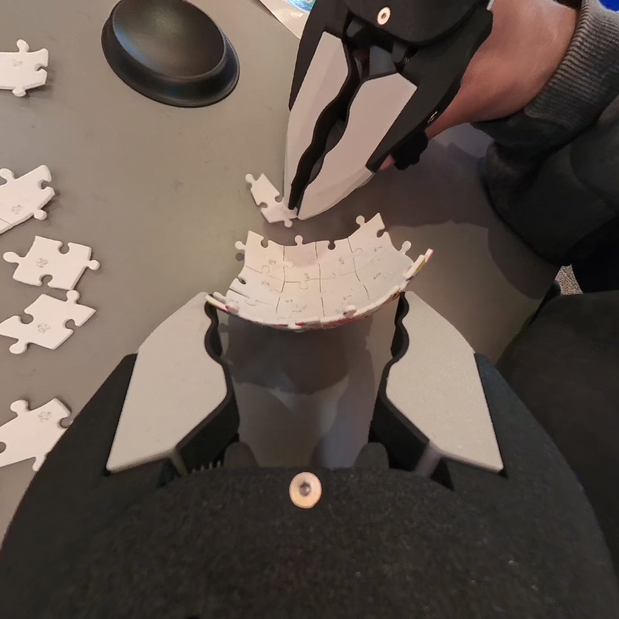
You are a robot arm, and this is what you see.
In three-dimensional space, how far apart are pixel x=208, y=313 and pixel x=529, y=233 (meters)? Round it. Roughly 0.29 meters in a straight line.
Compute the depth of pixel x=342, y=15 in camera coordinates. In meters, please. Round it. Depth: 0.14 meters.
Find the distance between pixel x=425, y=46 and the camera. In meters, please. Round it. 0.12 meters from the camera.
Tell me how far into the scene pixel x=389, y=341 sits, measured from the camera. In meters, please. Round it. About 0.19 meters from the camera.
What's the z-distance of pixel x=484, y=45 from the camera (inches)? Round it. 6 inches or so.
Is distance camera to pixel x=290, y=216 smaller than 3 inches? no
